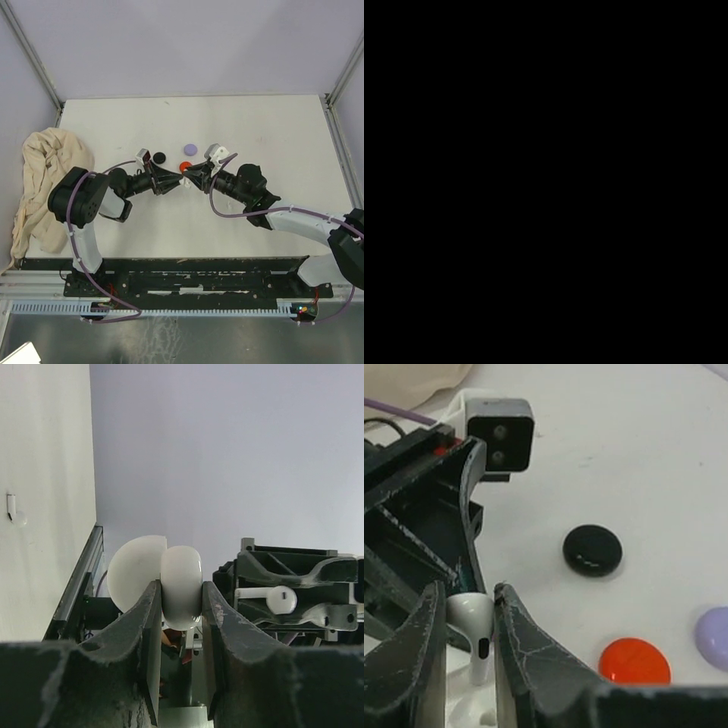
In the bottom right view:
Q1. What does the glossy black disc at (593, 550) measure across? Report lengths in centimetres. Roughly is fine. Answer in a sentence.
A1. To fit around the glossy black disc at (593, 550), the fingers should spread 5 cm.

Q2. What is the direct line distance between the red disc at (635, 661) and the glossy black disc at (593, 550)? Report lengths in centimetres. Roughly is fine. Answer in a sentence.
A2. A straight line from the red disc at (635, 661) to the glossy black disc at (593, 550) would be 10 cm long.

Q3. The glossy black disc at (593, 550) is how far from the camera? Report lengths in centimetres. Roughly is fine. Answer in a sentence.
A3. The distance from the camera to the glossy black disc at (593, 550) is 40 cm.

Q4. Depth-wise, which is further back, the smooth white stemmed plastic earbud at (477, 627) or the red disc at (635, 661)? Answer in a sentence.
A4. From the camera's viewpoint, the farther of the smooth white stemmed plastic earbud at (477, 627) and the red disc at (635, 661) is the red disc.

